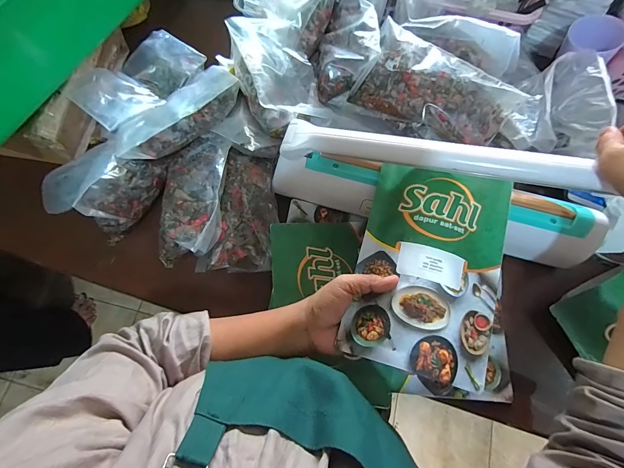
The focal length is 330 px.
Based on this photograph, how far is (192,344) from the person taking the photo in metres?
0.343

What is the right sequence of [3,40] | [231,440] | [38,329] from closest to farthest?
1. [231,440]
2. [3,40]
3. [38,329]

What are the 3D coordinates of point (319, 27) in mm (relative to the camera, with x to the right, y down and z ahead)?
(10, -283, 459)

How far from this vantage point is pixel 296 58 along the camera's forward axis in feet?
1.423

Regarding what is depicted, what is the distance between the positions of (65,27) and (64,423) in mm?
481

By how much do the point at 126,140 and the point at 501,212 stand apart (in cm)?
45.7

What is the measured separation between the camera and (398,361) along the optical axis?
316 mm

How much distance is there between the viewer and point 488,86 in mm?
396

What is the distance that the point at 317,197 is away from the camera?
0.470 metres

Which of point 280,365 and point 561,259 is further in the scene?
point 561,259

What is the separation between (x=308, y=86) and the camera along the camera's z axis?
461 millimetres

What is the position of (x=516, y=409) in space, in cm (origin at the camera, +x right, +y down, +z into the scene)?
(23.8, 20.3, 38.8)

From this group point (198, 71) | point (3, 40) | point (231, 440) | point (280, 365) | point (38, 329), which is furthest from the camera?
point (38, 329)

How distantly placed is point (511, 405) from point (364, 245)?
25.6 centimetres

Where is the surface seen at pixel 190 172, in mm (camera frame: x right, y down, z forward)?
(-160, -81, 441)

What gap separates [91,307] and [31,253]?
0.837m

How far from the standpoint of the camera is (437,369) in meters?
0.311

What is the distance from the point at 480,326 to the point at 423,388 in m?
0.112

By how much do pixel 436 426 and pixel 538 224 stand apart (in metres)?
0.904

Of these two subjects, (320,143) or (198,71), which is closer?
(320,143)

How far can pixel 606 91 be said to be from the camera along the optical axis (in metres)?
0.405

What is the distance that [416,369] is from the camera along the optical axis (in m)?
0.312

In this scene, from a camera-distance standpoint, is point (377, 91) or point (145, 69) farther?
point (145, 69)
